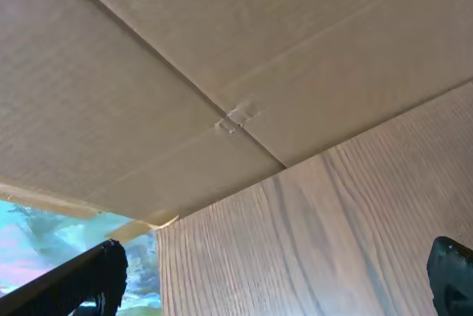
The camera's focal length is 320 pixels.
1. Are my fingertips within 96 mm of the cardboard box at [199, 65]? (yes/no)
No
